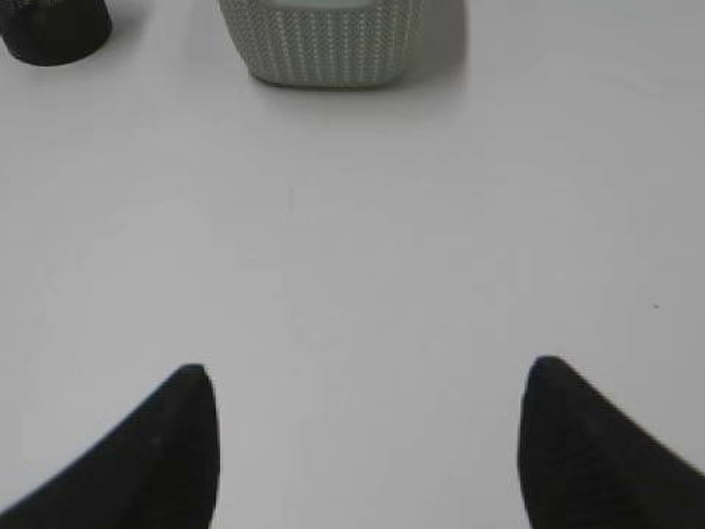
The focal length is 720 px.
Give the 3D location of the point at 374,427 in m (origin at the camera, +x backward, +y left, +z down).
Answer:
(-0.354, -0.011, 0.080)

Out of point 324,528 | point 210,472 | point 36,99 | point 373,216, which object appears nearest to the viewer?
point 210,472

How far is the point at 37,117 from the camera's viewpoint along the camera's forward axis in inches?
19.81

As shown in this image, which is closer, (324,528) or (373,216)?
(324,528)

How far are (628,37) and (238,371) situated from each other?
382mm

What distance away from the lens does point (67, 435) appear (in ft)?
1.18

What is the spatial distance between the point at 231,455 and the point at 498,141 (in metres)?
0.26

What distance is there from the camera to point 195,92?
51.4cm

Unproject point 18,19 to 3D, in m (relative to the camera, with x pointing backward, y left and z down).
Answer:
(-0.512, 0.229, -0.168)

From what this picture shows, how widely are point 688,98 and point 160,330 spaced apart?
378mm

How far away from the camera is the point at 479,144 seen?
1.553ft

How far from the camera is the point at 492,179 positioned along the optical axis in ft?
1.49

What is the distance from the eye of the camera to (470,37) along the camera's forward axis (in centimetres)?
54.2

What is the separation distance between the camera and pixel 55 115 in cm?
50.4

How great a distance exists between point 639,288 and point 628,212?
0.187ft

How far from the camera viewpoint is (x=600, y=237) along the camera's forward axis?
421 millimetres

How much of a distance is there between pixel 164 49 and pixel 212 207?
16.7cm

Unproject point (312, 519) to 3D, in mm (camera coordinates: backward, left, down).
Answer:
(-328, 18, 115)

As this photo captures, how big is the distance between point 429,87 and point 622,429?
17.36 inches

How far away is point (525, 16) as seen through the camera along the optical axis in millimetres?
555

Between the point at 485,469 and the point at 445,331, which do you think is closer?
the point at 485,469

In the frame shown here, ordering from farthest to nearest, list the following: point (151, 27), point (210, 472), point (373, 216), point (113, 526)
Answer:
point (151, 27), point (373, 216), point (210, 472), point (113, 526)

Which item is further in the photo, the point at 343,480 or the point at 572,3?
the point at 572,3
